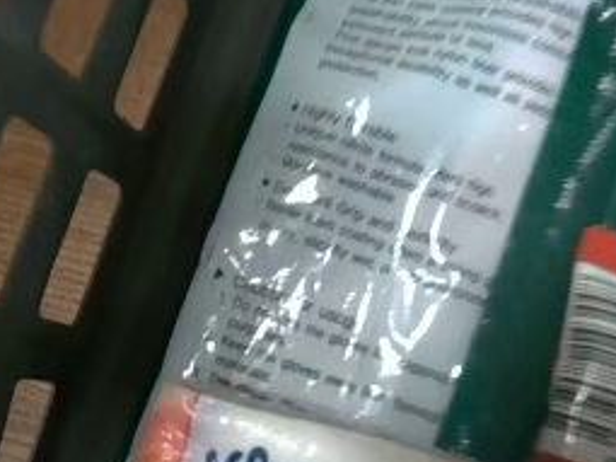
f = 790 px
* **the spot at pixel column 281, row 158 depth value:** 14.0 cm.
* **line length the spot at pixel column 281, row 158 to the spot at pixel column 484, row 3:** 4.5 cm.
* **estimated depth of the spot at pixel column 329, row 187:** 13.8 cm.
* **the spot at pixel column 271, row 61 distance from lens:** 14.5 cm.
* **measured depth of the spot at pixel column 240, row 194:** 14.0 cm.
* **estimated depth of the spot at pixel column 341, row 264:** 13.5 cm.
